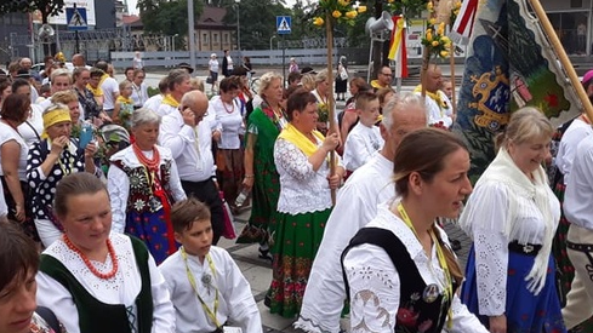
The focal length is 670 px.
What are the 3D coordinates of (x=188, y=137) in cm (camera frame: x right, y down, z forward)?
(-101, -27, 620)

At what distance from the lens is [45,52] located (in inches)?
1474

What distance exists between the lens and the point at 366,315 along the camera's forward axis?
2257mm

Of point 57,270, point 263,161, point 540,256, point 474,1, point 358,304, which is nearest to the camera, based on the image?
point 358,304

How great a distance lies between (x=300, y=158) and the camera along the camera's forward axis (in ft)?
18.0

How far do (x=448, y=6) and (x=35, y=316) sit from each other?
6543 mm

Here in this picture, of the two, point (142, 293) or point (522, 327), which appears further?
point (522, 327)

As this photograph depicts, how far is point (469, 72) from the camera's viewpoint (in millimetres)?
5465

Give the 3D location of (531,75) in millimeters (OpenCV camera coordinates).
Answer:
(1753, -678, 4990)

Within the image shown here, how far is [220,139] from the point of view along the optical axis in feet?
29.6

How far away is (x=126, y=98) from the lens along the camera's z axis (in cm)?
1190

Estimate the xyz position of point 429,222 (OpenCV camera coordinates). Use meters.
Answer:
(0.49, 0.20, 2.44)

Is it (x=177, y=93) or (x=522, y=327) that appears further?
(x=177, y=93)

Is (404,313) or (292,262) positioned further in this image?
(292,262)

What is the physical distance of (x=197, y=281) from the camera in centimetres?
360

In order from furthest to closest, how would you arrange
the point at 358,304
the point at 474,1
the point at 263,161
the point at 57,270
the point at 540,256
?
the point at 263,161 > the point at 474,1 > the point at 540,256 > the point at 57,270 > the point at 358,304

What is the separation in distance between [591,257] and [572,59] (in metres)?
34.1

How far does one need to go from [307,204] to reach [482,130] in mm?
1578

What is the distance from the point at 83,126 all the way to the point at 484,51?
3.55m

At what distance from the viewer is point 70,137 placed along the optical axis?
18.4 ft

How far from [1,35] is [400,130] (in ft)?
223

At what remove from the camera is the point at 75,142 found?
5.66 meters

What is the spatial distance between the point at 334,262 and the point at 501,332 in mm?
1061
